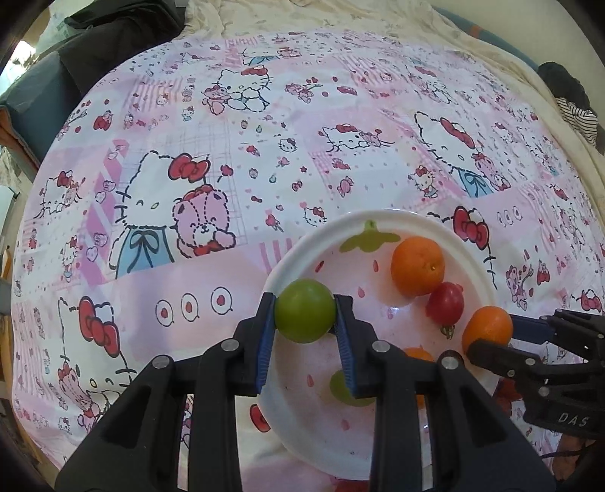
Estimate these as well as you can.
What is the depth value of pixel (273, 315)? roughly 10.8 cm
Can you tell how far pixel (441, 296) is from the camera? roughly 14.7 cm
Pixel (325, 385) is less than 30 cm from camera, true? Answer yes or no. yes
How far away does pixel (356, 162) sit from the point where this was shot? roughly 20.1 cm
